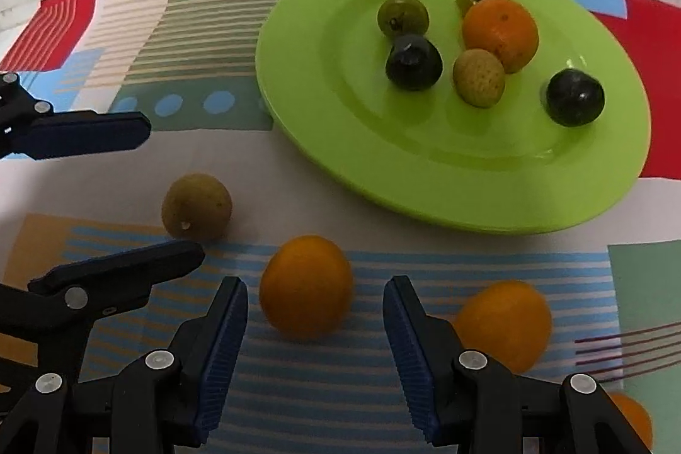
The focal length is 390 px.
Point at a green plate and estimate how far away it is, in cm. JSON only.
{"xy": [429, 156], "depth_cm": 15.9}
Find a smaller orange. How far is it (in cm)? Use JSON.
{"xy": [499, 26], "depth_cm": 16.5}
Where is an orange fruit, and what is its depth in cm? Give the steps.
Position in the image: (307, 284)
Edges: (278, 331), (336, 245)
Span in the image = sqrt((336 - 278)^2 + (331 - 245)^2) = 104 px
True span ≈ 3.4 cm
Distance = focal length * true span / span in the image = 390 * 3.4 / 104 = 12.8 cm
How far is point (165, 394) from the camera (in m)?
0.07
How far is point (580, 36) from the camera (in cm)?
18.7
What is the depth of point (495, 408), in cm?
6.0
